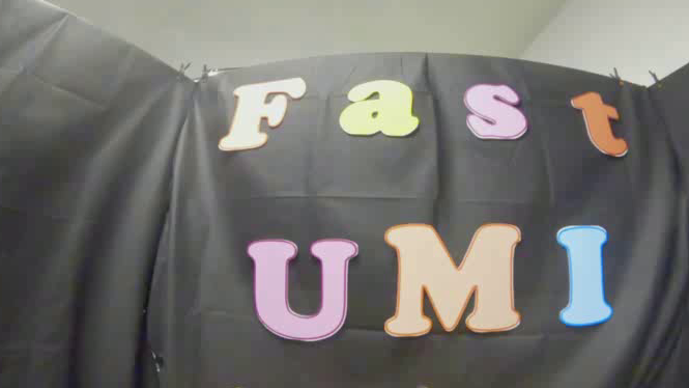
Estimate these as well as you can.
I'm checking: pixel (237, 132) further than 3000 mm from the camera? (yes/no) no
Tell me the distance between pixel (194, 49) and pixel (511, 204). ~1825 mm
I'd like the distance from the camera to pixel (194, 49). ~1658 mm
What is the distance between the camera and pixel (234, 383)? ~793 mm
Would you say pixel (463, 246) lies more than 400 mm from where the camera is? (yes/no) yes
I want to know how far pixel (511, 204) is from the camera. ~850 mm
